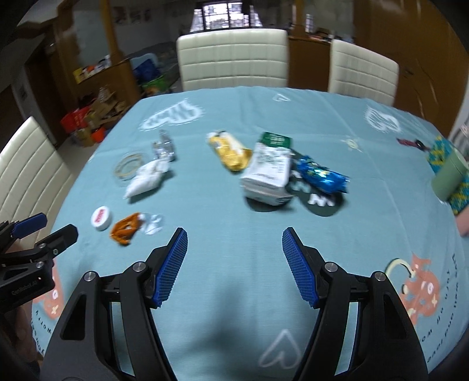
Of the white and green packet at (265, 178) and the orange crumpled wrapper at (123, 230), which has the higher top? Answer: The white and green packet
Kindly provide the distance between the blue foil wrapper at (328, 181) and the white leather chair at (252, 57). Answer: Approx. 54.9 cm
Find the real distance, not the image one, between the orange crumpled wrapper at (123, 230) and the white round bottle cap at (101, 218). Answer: Approx. 6.0 cm
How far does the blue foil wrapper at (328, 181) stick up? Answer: Approx. 4.0 cm
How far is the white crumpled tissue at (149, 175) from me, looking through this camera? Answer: Approx. 25.2 cm
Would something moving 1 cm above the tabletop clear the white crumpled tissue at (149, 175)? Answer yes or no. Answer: No
